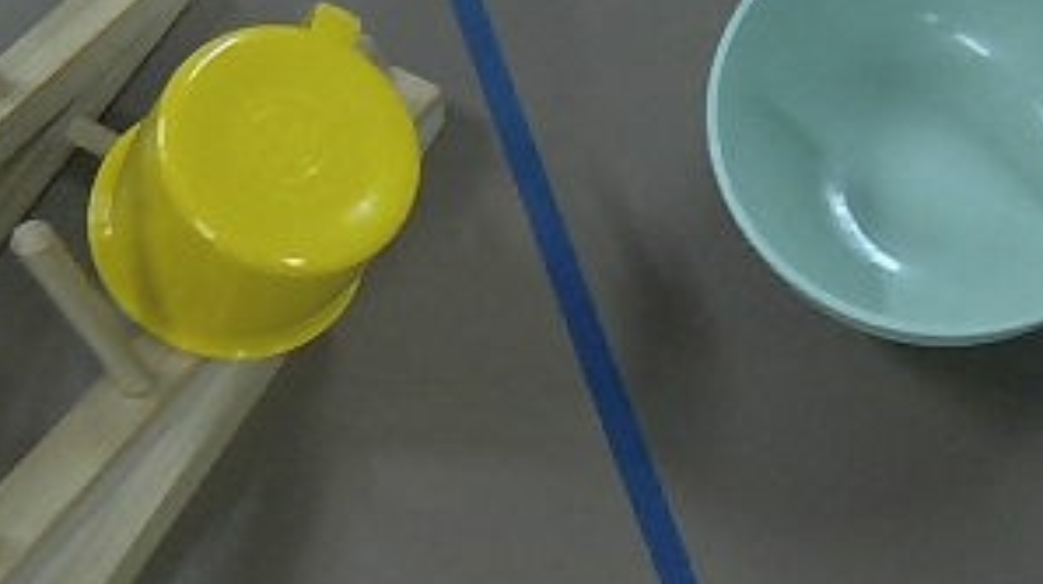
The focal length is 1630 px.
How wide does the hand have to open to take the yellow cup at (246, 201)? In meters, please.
~0.063 m
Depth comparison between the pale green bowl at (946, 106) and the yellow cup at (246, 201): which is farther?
the pale green bowl
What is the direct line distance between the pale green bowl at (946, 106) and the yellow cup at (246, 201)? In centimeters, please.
~22.1 cm
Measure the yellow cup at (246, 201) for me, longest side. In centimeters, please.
~9.7 cm
